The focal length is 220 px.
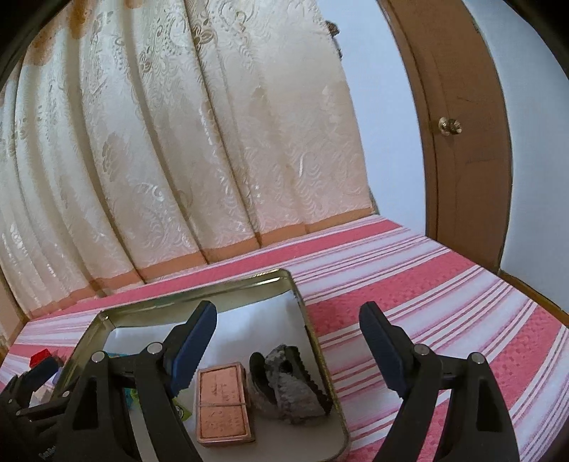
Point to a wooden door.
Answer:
(462,142)

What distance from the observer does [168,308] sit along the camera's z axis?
0.790 ft

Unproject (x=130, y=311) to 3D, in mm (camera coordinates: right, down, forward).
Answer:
(-214, 90, 233)

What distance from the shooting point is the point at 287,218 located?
0.415 m

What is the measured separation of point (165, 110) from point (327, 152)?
0.313 metres

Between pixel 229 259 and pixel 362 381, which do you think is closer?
pixel 362 381

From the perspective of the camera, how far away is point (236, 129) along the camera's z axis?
313mm

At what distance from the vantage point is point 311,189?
1.336ft

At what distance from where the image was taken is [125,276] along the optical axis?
0.371 meters

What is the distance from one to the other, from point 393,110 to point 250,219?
463mm

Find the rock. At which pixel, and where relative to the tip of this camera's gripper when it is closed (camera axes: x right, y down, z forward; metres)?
[288,387], offset (0.000, 0.058, -0.006)

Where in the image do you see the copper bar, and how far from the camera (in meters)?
[222, 402], 0.130 meters

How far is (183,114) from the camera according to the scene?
0.291 metres

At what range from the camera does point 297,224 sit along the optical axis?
16.96 inches

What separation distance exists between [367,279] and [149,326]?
303 mm

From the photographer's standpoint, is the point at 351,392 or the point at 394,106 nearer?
the point at 351,392

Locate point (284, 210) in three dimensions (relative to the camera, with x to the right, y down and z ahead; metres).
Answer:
(-0.005, -0.066, 0.406)

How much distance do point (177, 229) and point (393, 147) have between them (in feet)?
1.776

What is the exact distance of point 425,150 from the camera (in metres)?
0.503

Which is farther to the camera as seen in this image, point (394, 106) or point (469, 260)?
point (394, 106)
